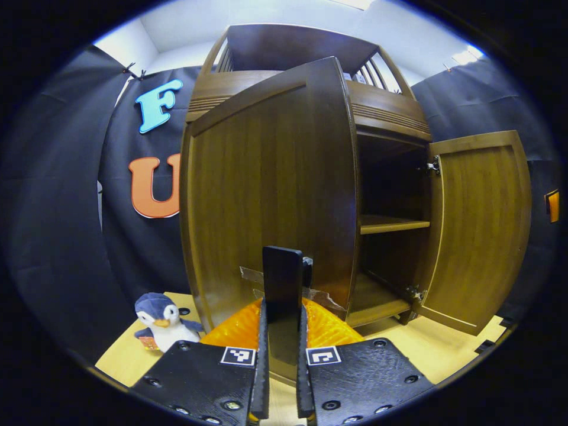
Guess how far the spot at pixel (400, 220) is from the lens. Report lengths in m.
0.397 m
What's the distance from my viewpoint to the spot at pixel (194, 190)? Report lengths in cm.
26.6 cm
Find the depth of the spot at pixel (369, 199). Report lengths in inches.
24.9 in
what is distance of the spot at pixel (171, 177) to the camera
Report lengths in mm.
650 mm
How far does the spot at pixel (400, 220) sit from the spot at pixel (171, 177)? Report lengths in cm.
79.7 cm
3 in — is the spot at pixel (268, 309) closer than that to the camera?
No
